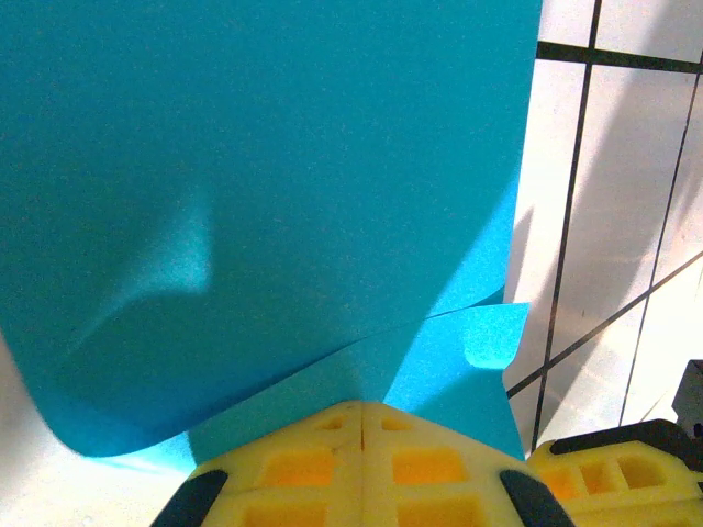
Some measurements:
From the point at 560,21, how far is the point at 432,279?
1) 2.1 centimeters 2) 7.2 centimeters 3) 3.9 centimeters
2)
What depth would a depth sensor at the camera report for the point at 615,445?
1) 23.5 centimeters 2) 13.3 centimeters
2)
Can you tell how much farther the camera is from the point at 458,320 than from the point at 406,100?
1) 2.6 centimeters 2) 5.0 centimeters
1)
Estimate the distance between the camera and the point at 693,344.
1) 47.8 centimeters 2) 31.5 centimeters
2)
